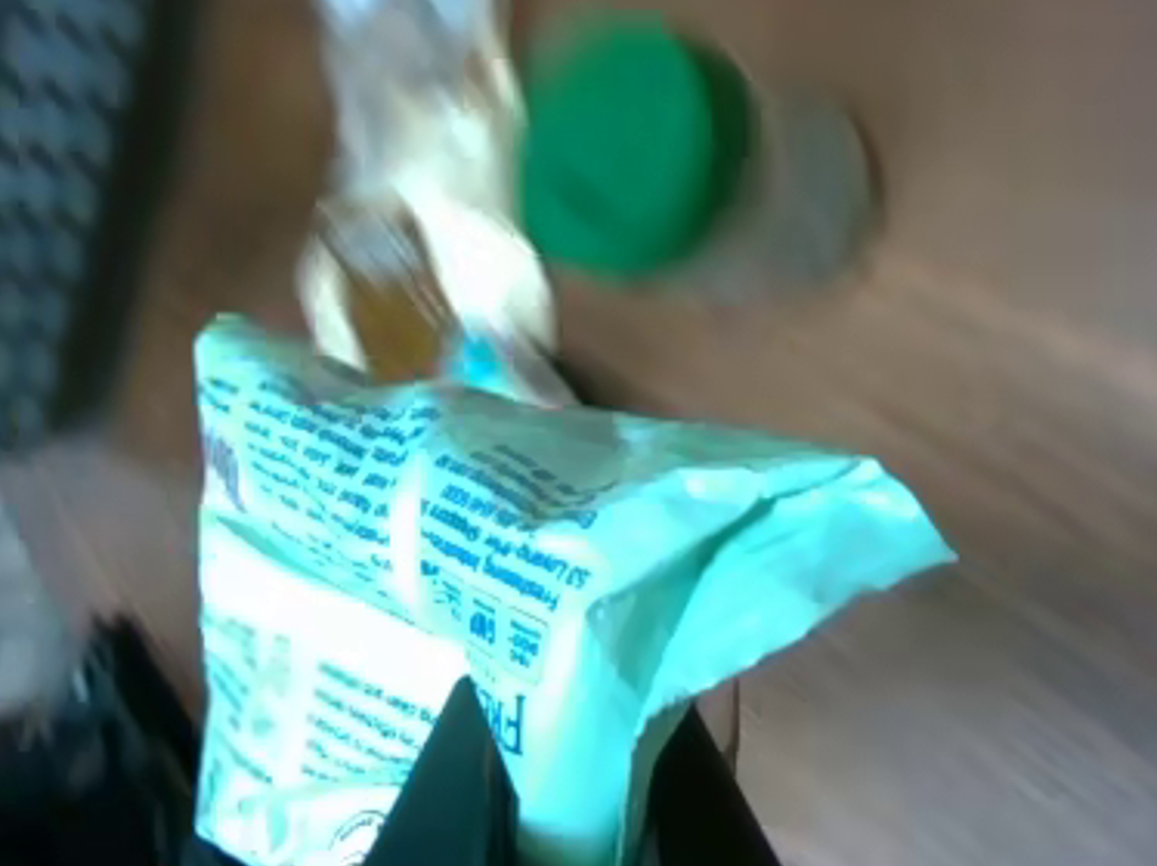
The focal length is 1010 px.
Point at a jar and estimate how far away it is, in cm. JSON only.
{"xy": [691, 171], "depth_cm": 22.2}
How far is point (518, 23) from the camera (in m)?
0.390
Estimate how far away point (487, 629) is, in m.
0.081
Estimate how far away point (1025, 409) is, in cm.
24.7
